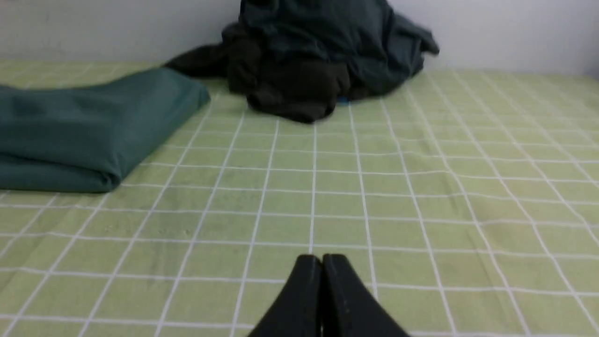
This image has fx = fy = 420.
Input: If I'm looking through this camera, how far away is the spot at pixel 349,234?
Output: I'd say 366 mm.
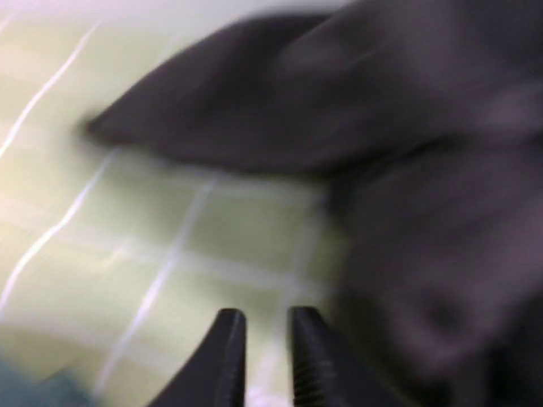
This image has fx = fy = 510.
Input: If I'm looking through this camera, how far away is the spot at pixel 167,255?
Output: I'd say 203 mm.
